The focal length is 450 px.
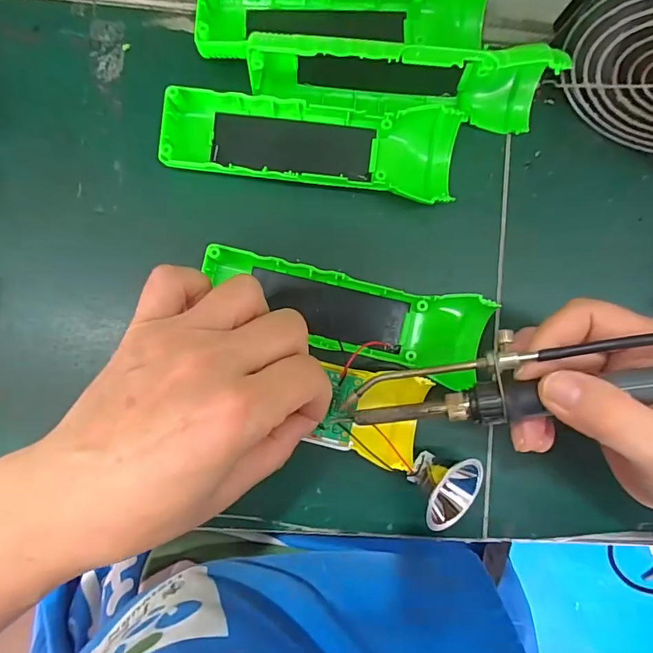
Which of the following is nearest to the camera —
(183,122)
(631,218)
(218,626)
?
(218,626)

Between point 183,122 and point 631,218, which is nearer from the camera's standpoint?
point 183,122

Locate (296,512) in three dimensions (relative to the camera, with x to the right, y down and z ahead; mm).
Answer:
(-18, 109, 263)

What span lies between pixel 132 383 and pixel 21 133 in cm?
18.6

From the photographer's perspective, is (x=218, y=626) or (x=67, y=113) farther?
(x=67, y=113)

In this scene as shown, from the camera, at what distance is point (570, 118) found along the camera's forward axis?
0.897 ft

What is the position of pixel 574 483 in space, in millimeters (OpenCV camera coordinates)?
(149, 95, 271)

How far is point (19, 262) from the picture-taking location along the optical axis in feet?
0.837

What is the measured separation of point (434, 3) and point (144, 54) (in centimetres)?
17.0

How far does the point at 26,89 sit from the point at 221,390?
230 millimetres

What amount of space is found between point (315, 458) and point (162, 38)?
0.261m

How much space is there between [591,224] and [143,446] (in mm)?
278

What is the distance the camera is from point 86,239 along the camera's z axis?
0.260 meters

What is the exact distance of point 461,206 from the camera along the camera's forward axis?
0.269 metres

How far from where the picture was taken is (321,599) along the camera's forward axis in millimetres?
204

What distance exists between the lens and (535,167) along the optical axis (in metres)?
0.274

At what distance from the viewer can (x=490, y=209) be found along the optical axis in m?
0.272

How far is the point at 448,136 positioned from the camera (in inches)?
10.11

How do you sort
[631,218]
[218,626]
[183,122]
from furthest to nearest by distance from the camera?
1. [631,218]
2. [183,122]
3. [218,626]

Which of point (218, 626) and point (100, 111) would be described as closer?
point (218, 626)

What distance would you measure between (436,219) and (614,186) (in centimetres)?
11.4

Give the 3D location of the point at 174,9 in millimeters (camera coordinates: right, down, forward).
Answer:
(-89, -186, 264)

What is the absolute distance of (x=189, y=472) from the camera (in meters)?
0.160
